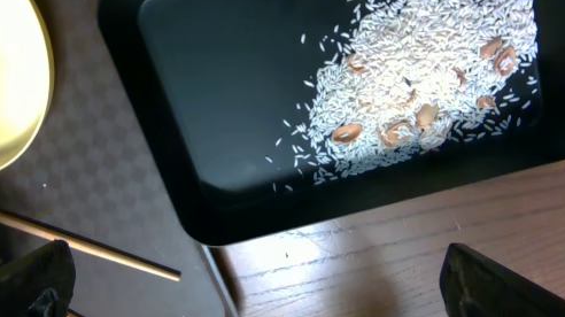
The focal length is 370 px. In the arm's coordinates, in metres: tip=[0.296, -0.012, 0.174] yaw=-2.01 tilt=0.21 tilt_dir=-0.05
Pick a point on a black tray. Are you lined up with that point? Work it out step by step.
Black tray: pixel (201, 14)
Where the gripper would land: (274, 128)
Error right in the picture ≈ -0.052 m
Error up in the picture ≈ 0.080 m
Picture right, in the arm's axes = (cos(yaw), sin(yaw)) = (cos(-2.01), sin(-2.01)) = (-0.425, -0.905)
Picture up, in the arm's axes = (-sin(yaw), cos(yaw)) = (0.905, -0.425)
Move = error right · picture right + error up · picture up = -0.052 · (-0.425, -0.905) + 0.080 · (0.905, -0.425) = (0.095, 0.013) m
Target = tip + move = (0.296, -0.012) + (0.095, 0.013) = (0.391, 0.001) m
Length of the move = √(0.095² + 0.013²) = 0.096 m
Lined up (within 0.02 m)? 0.096 ≥ 0.02, so no
